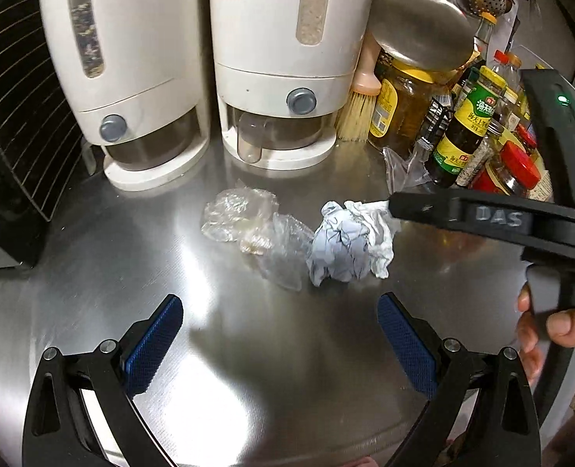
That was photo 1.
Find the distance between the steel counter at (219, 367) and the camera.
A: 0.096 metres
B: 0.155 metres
B: 0.155 metres
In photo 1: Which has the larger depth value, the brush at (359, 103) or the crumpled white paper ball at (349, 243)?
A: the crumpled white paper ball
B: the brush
B: the brush
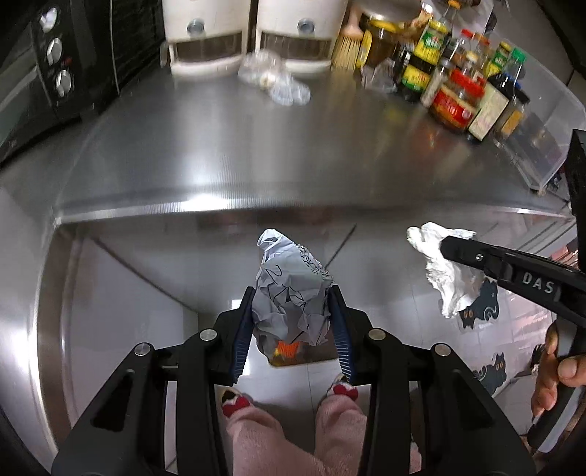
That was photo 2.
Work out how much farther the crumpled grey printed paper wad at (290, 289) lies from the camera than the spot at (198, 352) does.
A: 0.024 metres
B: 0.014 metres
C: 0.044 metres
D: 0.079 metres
C: 0.044 metres
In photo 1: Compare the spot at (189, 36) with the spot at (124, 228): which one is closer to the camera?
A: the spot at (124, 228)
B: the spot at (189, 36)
B: the spot at (189, 36)
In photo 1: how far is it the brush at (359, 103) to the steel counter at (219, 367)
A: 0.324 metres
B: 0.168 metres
A: 0.324 metres
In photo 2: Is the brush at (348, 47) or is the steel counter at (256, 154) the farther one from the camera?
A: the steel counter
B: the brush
B: the brush
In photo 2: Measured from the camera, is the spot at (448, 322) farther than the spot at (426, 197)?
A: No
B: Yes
B: Yes
